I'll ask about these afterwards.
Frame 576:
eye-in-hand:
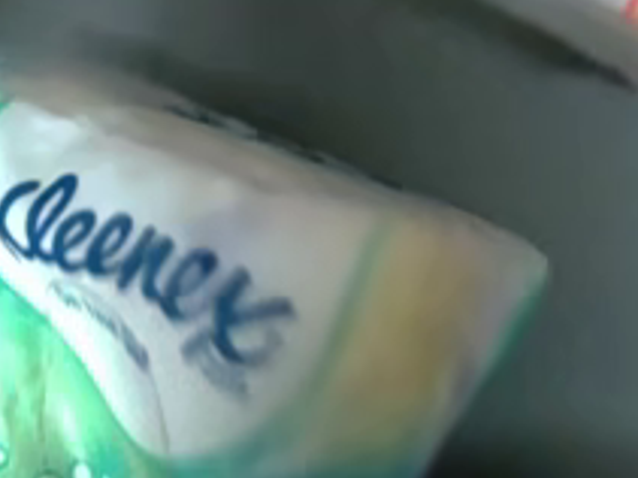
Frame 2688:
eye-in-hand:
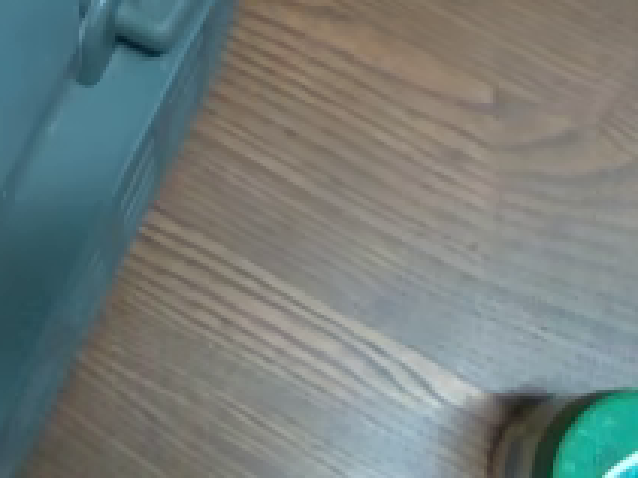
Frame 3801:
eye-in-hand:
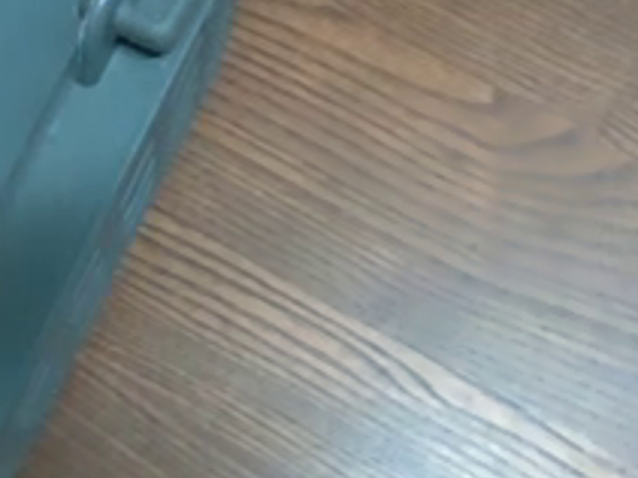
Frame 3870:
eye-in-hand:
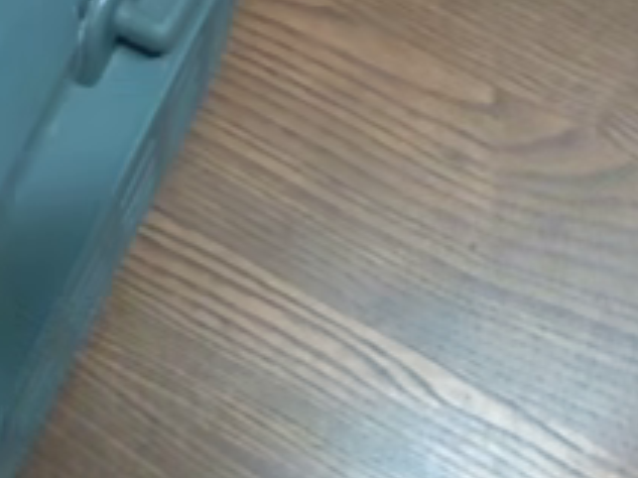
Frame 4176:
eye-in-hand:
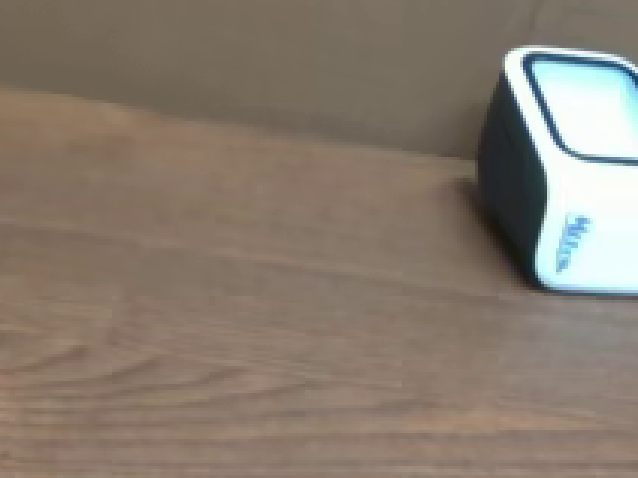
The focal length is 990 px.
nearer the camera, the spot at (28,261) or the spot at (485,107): the spot at (28,261)
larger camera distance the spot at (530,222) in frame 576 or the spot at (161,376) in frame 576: the spot at (530,222) in frame 576
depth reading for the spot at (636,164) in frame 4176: 0.510 metres
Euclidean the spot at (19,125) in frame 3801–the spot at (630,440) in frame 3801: 0.292 metres
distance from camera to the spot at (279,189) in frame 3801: 0.434 metres
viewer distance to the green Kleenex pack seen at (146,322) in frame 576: 0.072 metres
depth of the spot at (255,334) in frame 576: 0.070 metres
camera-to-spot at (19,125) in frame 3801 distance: 0.419 metres
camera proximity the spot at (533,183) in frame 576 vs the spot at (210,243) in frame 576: the spot at (210,243) in frame 576
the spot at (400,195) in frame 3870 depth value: 0.439 metres
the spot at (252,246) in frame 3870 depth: 0.428 metres
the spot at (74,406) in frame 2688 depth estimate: 0.407 metres
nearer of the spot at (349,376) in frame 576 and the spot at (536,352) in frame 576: the spot at (349,376) in frame 576
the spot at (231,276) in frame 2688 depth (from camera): 0.425 metres
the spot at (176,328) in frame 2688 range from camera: 0.418 metres
